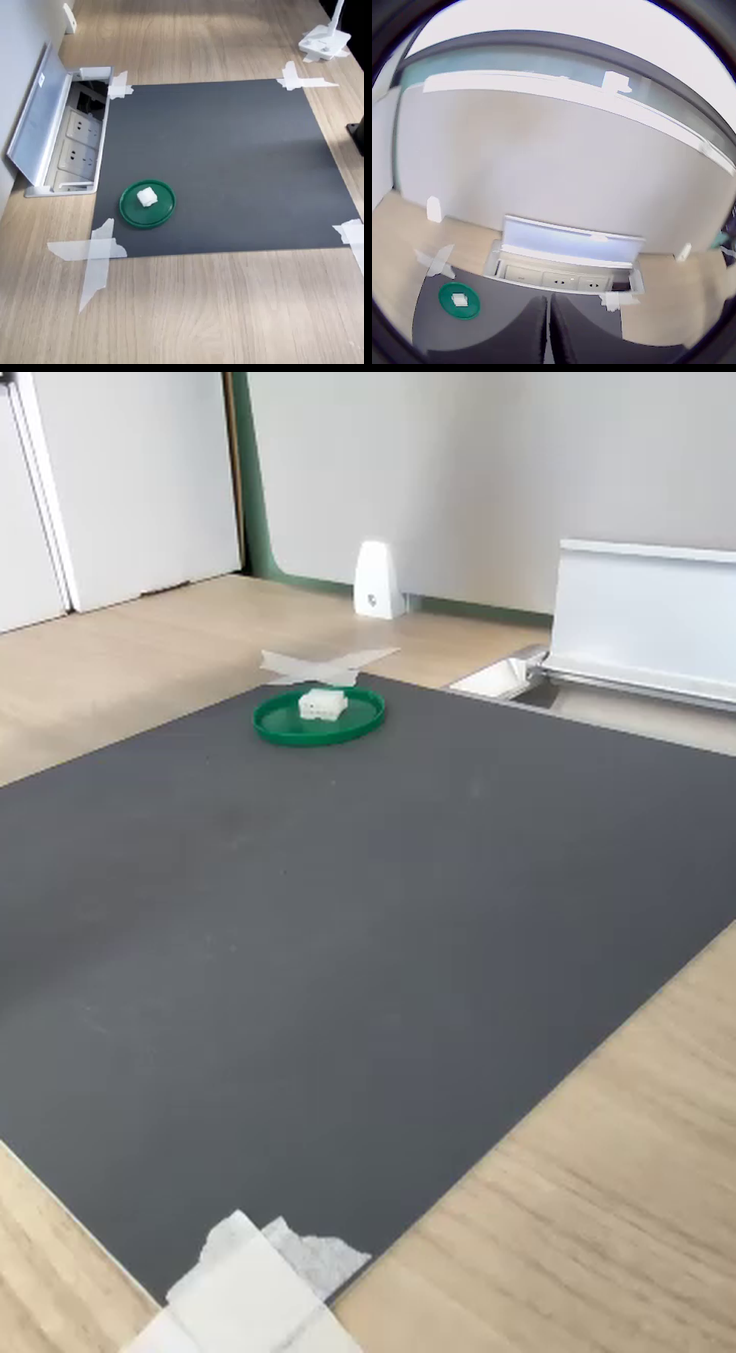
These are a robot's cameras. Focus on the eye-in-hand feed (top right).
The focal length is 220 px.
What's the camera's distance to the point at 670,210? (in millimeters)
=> 399 mm
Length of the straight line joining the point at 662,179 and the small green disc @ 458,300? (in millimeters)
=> 438 mm
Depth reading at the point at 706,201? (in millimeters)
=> 382 mm
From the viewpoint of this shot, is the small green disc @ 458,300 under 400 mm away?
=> yes
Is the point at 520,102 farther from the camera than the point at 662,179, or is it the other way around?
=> the point at 662,179
